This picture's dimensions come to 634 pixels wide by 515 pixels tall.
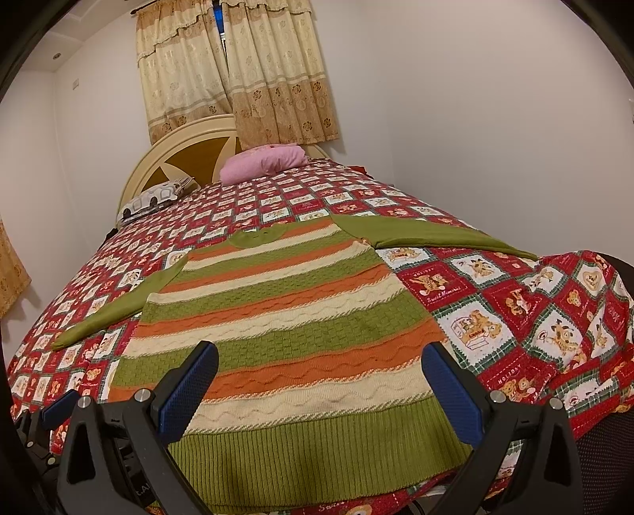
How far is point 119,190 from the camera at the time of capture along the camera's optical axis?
4.895ft

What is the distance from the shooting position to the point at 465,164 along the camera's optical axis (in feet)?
3.90

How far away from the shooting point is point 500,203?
1.03 m

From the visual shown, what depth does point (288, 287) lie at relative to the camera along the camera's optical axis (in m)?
0.35

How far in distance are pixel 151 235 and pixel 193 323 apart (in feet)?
2.68

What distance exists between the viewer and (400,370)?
8.08 inches

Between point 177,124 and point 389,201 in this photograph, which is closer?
point 389,201

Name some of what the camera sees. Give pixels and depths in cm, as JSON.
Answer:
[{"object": "sweater", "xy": [285, 317], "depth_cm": 29.4}]

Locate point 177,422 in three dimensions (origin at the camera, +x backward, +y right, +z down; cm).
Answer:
(-6.5, -5.2, 5.5)

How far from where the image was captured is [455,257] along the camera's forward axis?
351mm

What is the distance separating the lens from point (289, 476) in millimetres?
142

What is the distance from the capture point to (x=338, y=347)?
24.3cm

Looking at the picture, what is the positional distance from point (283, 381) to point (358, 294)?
0.464ft

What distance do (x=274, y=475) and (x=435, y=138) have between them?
1.83 metres

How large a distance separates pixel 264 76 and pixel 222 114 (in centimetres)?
44.5

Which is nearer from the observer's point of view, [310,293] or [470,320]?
[470,320]

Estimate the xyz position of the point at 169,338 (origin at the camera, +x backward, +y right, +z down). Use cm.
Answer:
(-29.0, -21.4, 9.5)
